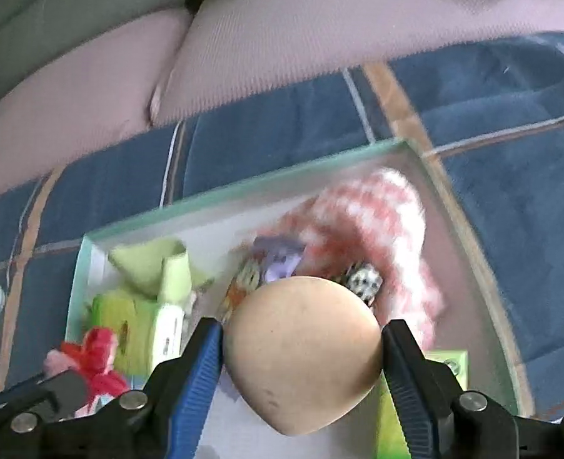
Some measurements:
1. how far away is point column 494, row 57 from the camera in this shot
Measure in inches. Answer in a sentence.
Point column 494, row 57 is at a depth of 12.6 inches.
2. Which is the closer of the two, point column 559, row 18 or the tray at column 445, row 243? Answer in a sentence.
From the camera's viewpoint, the closer of point column 559, row 18 and the tray at column 445, row 243 is the tray at column 445, row 243.
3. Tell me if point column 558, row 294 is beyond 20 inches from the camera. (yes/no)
no
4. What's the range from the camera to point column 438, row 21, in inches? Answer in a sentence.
As far as I can tell, point column 438, row 21 is 15.8 inches from the camera.
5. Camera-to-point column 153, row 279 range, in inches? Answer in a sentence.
The depth of point column 153, row 279 is 9.9 inches.
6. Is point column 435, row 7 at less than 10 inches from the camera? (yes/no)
no
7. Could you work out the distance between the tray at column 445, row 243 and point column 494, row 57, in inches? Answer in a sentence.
The real-world distance between the tray at column 445, row 243 and point column 494, row 57 is approximately 9.3 inches.
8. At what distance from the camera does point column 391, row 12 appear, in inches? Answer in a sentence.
Relative to the camera, point column 391, row 12 sits at a depth of 17.0 inches.
